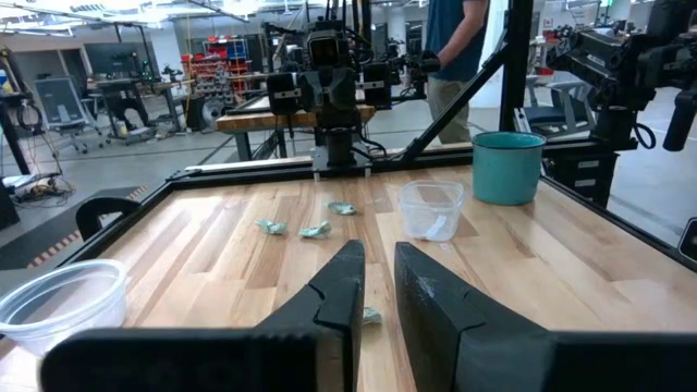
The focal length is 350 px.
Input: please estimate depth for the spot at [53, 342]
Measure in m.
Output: 0.308m.
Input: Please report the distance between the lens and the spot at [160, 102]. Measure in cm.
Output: 465.2cm.
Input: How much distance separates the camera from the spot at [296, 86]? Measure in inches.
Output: 21.8in.
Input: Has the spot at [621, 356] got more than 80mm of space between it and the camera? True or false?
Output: False.
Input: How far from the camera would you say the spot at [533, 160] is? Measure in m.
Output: 0.528m.
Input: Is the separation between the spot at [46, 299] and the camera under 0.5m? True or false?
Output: True.
